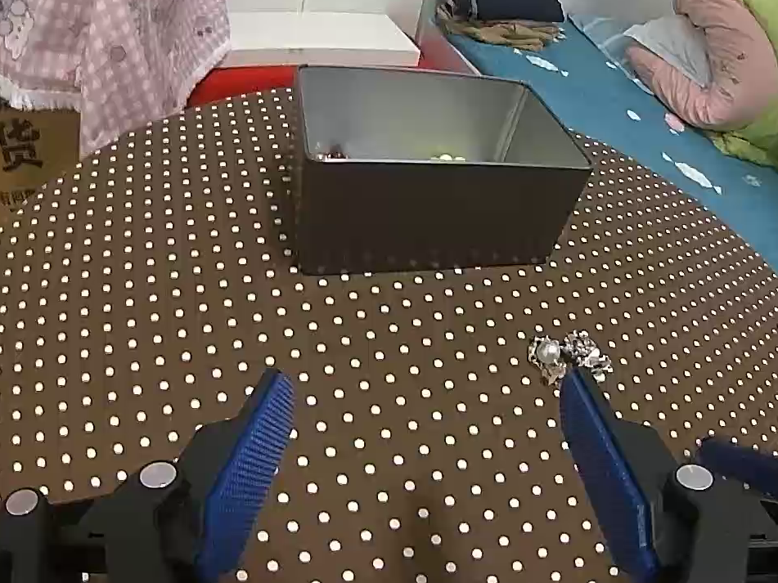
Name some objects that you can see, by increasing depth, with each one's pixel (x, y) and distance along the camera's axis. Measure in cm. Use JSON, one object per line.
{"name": "dark metal box", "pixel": [394, 169], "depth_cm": 21.3}
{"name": "white box", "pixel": [258, 38], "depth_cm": 118.3}

